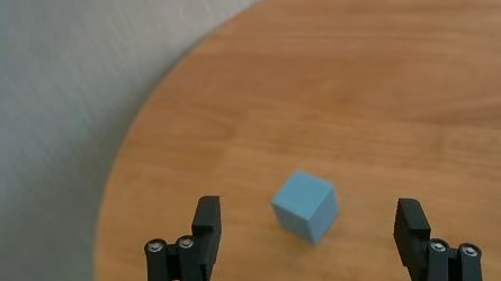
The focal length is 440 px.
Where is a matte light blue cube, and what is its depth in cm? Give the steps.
Position in the image: (304, 204)
Endpoints: (279, 189), (333, 220)
Size in the image = √((333 − 279)² + (220 − 189)²) = 62 px
True size ≈ 4.1 cm
Depth = focal length × true size ÷ size in the image = 440 × 4.1 ÷ 62 = 29.1 cm
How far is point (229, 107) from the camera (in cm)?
40.9
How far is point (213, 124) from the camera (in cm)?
39.6
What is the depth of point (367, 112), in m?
0.37
